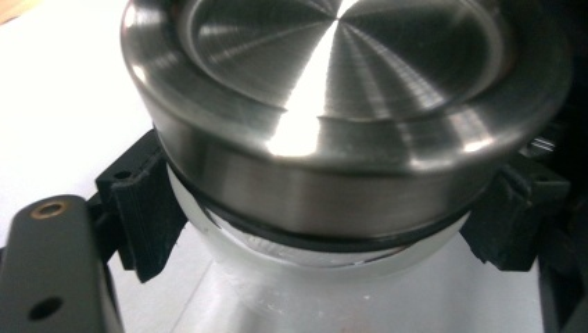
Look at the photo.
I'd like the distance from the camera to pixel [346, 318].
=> 0.173 metres
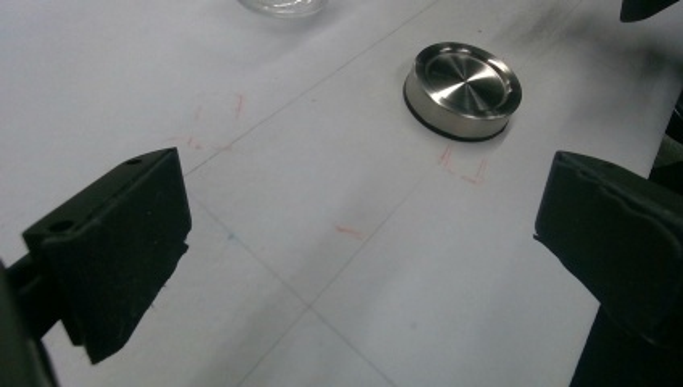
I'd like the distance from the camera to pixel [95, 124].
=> 0.189 metres
